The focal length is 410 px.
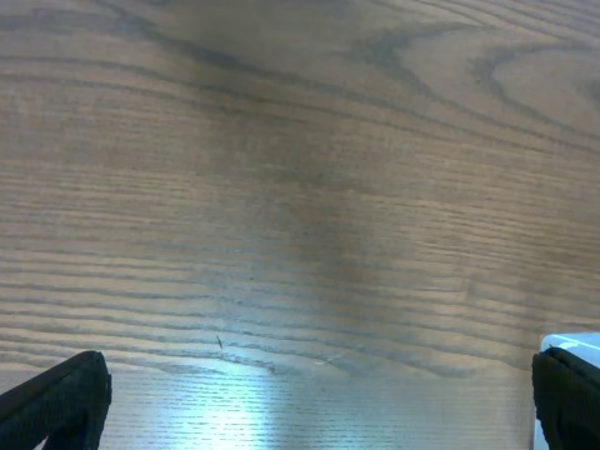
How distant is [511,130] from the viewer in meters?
0.325

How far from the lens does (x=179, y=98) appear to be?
0.302 metres

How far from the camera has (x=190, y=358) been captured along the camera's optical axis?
0.993 feet

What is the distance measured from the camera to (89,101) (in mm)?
297

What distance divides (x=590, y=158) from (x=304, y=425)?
12.97 inches

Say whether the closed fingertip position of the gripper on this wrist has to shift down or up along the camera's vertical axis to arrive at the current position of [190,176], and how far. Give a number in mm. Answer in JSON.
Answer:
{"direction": "up", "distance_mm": 69}

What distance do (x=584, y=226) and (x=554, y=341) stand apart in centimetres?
10.4

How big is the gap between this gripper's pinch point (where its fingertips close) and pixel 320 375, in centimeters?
23.1

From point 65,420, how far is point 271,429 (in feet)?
0.848

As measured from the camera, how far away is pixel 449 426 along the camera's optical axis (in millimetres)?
320

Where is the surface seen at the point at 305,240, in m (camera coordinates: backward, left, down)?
(-0.310, -0.005, 0.012)

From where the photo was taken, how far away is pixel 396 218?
0.316m

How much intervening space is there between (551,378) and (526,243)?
28.9cm

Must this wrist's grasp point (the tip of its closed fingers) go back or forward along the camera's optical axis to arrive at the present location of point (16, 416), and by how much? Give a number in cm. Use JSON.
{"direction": "back", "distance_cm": 2.6}

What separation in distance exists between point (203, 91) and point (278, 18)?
0.080m

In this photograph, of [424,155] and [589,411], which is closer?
[589,411]

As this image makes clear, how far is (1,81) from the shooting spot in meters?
0.292

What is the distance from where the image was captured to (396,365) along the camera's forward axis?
0.316m

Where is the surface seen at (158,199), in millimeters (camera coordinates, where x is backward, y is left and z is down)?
(-301, 101, -18)

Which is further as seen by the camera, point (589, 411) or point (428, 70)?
point (428, 70)

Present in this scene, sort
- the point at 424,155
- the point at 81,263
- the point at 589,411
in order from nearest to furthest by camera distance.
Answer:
the point at 589,411, the point at 81,263, the point at 424,155

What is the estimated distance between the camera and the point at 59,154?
295mm

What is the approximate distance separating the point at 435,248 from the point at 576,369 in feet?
0.828

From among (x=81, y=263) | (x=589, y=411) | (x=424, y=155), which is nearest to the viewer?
(x=589, y=411)

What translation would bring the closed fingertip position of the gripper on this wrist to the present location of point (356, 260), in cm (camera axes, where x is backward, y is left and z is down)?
(-21.8, -3.7, -0.6)

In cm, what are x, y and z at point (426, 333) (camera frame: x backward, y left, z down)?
(-31.8, -10.2, 8.7)
